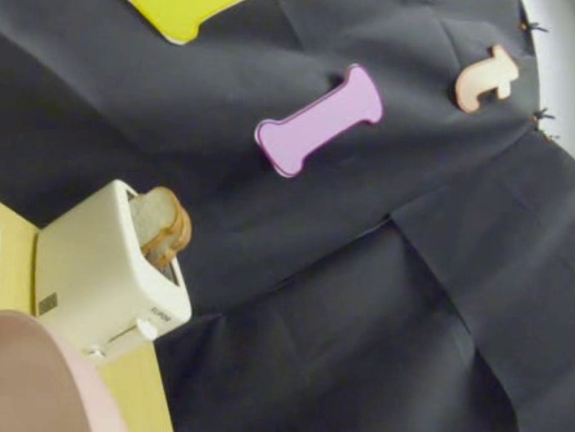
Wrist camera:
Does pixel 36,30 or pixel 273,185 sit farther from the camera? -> pixel 273,185
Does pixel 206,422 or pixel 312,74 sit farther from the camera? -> pixel 206,422
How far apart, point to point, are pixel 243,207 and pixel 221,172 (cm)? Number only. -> 11.4
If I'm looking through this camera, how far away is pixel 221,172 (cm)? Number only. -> 77.3
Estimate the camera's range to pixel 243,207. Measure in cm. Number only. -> 85.5
